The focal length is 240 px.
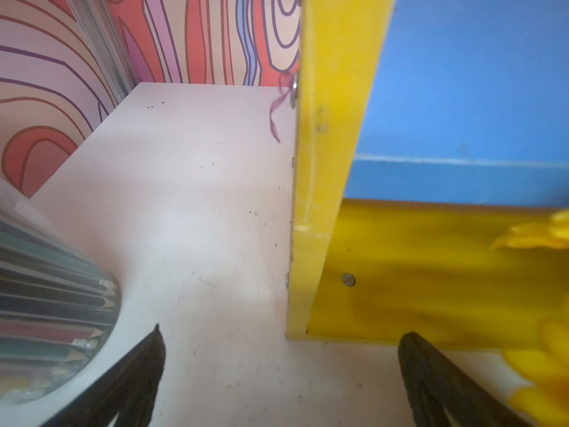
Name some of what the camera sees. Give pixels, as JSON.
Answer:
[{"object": "sunflower", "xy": [565, 370]}]

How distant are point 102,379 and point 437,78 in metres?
0.128

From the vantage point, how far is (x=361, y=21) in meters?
0.033

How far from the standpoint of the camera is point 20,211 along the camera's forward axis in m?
0.113

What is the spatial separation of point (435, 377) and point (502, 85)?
84mm

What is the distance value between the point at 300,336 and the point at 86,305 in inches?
5.20

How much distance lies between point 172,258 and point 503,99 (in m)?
0.209

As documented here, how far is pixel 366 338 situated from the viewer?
155 millimetres

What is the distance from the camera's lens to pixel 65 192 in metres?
0.238

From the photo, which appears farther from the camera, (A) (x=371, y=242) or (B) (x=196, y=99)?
(B) (x=196, y=99)

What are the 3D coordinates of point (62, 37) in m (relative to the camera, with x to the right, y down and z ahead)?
(-0.290, -0.214, 0.301)

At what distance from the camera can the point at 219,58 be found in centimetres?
37.8

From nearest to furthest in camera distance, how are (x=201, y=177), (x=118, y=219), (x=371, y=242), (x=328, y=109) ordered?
(x=328, y=109), (x=371, y=242), (x=118, y=219), (x=201, y=177)

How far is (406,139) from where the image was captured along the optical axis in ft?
0.179

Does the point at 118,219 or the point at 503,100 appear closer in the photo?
the point at 503,100

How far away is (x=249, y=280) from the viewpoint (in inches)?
7.25

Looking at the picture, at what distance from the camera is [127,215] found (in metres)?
0.222

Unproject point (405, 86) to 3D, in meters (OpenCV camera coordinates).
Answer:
(0.035, -0.034, 0.069)
